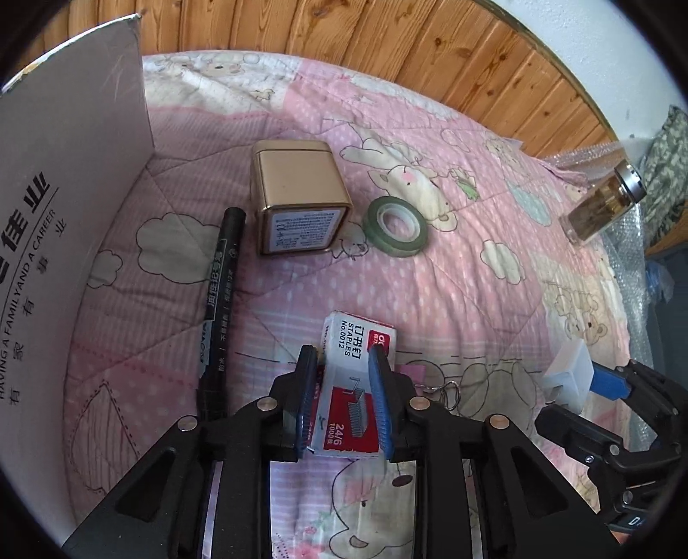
(1) how much further is the spot at (207, 136) than the spot at (261, 224) from the cam
Give it in inches. Answer in JSON.
Solution: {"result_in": 2.1}
(2) Next, the distance between the spot at (261, 224) and the spot at (207, 136). Give it in inches. Answer in JSON.
Solution: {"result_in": 5.0}
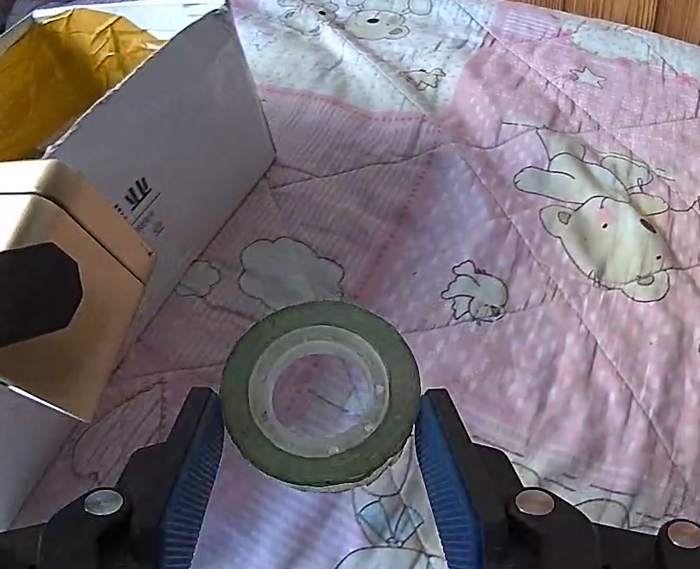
(3) how much further is the spot at (301, 156) than the spot at (526, 436) from the cam
Give it in inches. Answer in JSON.
Solution: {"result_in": 4.9}
(4) Next, the distance between the spot at (340, 541) and the spot at (301, 156). Give it in inches. Answer in JSON.
Solution: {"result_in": 9.4}
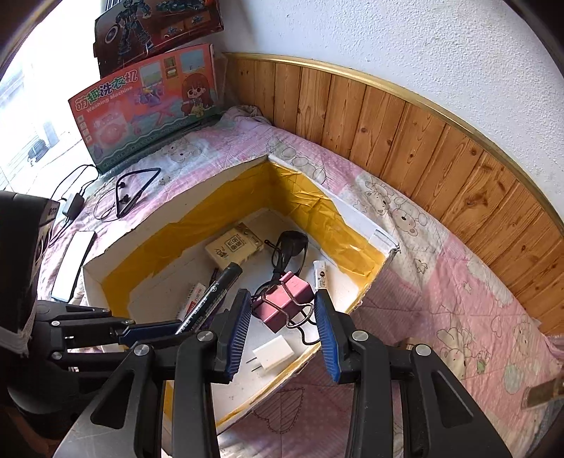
(5) how much further is the spot at (435, 296) than the spot at (270, 377) from the cam
Give it in inches. Answer in JSON.
Solution: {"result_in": 2.8}
(6) Next, the distance between the spot at (270, 377) and the spot at (426, 90). Give it in inches. Answer in JSON.
Solution: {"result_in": 20.9}
